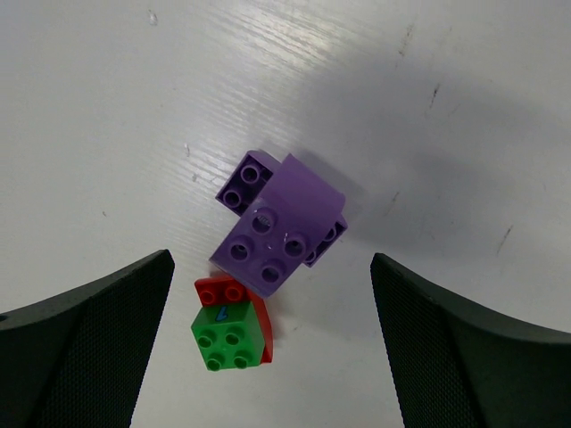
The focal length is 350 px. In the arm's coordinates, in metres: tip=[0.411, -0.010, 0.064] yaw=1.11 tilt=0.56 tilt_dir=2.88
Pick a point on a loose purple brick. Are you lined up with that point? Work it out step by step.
Loose purple brick: at (281, 222)
Spot straight below the gripper: (270, 257)
Gap right in the image ≈ 0.005 m
Gap up in the image ≈ 0.018 m
Image right, in the arm's axes = (cos(yaw), sin(yaw)) = (cos(1.11), sin(1.11)) = (0.445, 0.896)
Image up, in the arm's axes = (-sin(yaw), cos(yaw)) = (-0.896, 0.445)
Move = gap right * image right + gap up * image up = 0.005 * (0.445, 0.896) + 0.018 * (-0.896, 0.445) = (-0.014, 0.012) m
Goal = tip + move = (0.411, -0.010) + (-0.014, 0.012) = (0.397, 0.002) m
Length of the move = sqrt((-0.014)^2 + 0.012^2) = 0.018 m
Lined up (within 0.02 m)? 0.018 < 0.02, so yes
